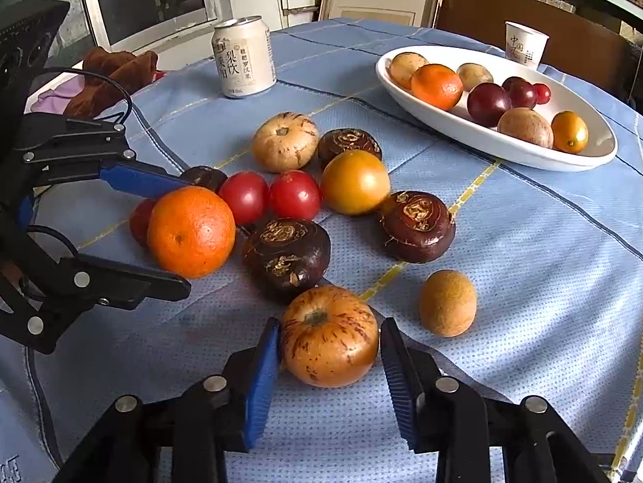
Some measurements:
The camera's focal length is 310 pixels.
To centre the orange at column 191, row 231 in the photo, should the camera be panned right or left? left
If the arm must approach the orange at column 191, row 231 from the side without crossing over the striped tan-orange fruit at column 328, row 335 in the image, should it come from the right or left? left
